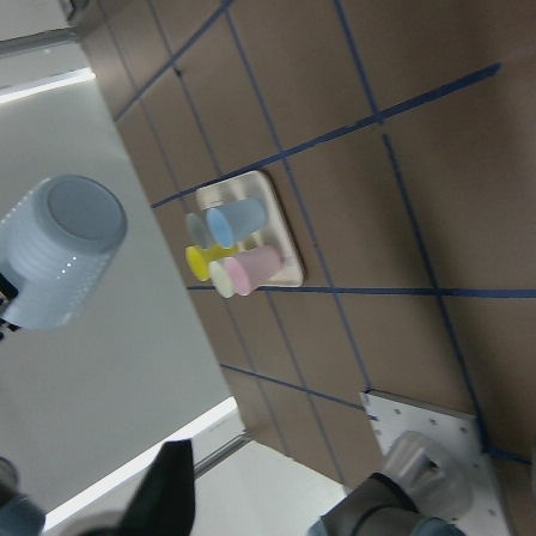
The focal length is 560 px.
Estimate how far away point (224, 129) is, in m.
1.00
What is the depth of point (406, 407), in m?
0.88
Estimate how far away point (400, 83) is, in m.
0.63
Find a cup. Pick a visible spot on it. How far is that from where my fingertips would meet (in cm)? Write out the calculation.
Where the fingertips would meet: pixel (359, 449), depth: about 16.0 cm
Cup: pixel (232, 221), depth: about 95.3 cm
Forward = object depth - fingertip depth = 95.3 - 16.0 = 79.3 cm
Right of the fingertips: about -15.8 cm
Down from the fingertips: about -10.4 cm
Distance = sqrt(forward^2 + right^2 + down^2) = sqrt(79.3^2 + (-15.8)^2 + (-10.4)^2) = 81.5 cm
